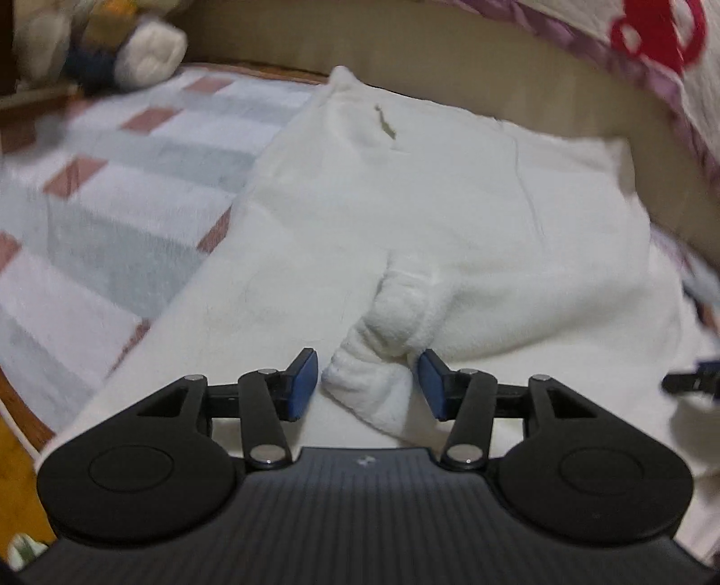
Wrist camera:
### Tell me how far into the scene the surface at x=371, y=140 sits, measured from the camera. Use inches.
13.4 in.

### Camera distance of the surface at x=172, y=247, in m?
About 0.209 m.

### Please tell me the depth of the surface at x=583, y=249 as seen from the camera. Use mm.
Its depth is about 294 mm.

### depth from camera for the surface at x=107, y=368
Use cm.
14.5 cm, roughly.

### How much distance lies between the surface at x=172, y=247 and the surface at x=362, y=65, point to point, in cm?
My estimate is 44.5 cm.

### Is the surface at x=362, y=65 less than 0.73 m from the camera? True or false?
True

